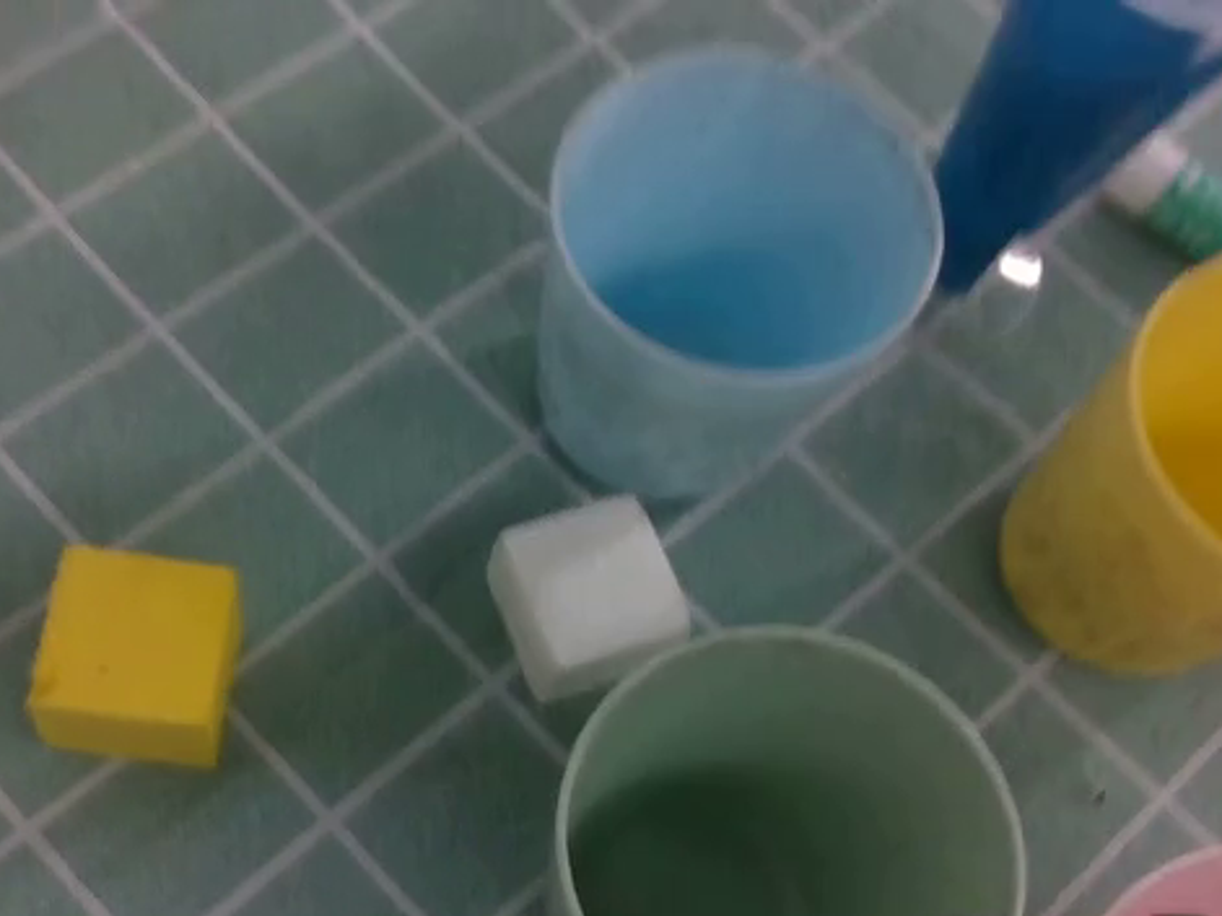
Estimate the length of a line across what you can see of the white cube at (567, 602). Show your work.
Physical size ≈ 3.8 cm
Opposite edges: (507, 627), (668, 562)
Size in pixels = √((668 - 507)² + (627 - 562)²) = 174 px
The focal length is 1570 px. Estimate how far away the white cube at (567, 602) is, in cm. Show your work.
Distance = focal length · physical size / size in pixels = 1570 · 3.8 / 174 = 34.3 cm
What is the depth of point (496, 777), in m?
0.352
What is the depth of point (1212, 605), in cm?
31.7
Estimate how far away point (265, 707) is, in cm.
35.4
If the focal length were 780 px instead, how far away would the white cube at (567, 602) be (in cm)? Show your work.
Distance = focal length · physical size / size in pixels = 780 · 3.8 / 174 = 17.0 cm
